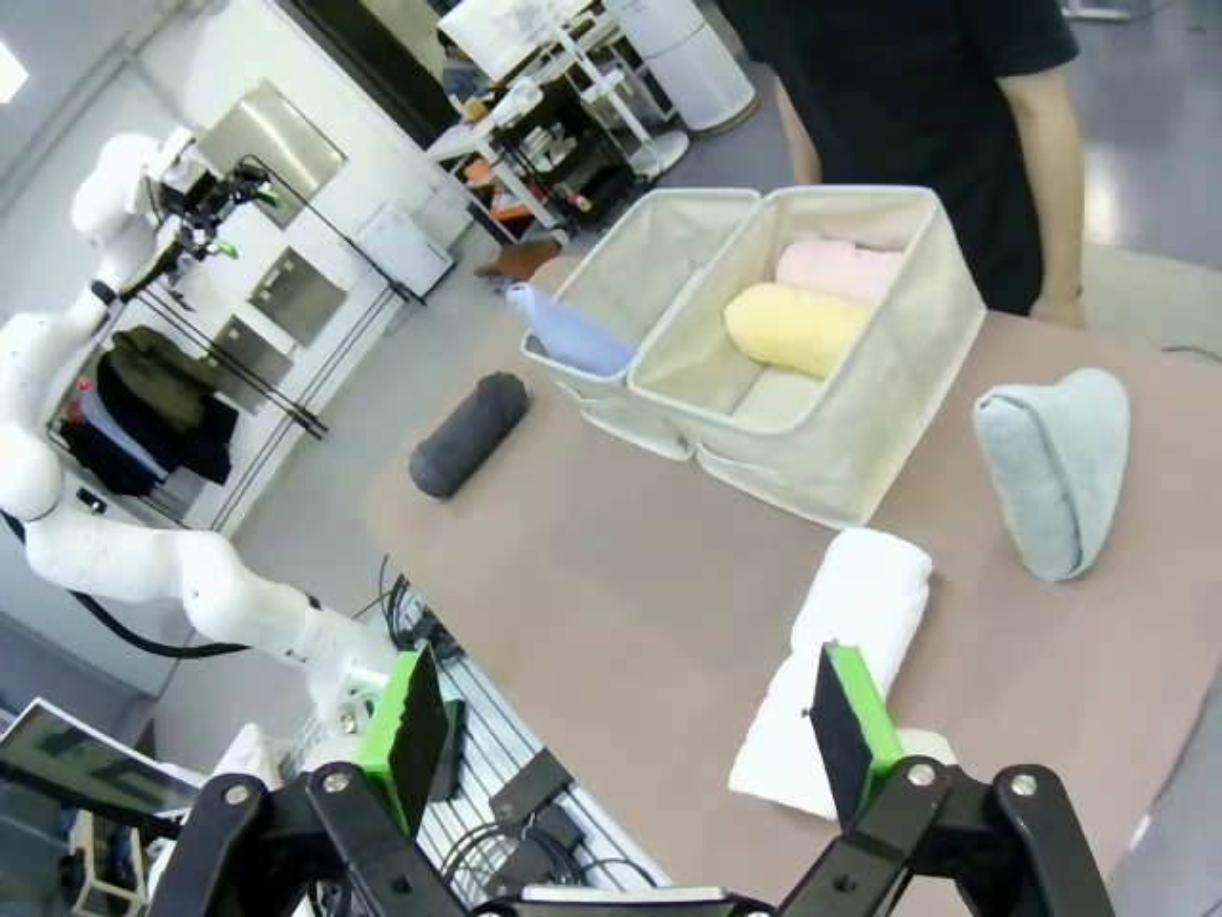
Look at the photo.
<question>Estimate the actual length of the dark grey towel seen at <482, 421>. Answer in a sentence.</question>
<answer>Lengthwise, the dark grey towel seen at <482, 421> comes in at around 211 millimeters.</answer>
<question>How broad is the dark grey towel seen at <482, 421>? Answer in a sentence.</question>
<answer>In reality, the dark grey towel seen at <482, 421> is 77 millimeters wide.</answer>
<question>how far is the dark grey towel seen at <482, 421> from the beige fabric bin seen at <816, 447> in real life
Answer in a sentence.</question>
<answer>The vector from the beige fabric bin seen at <816, 447> to the dark grey towel seen at <482, 421> has a length of 571 millimeters.</answer>
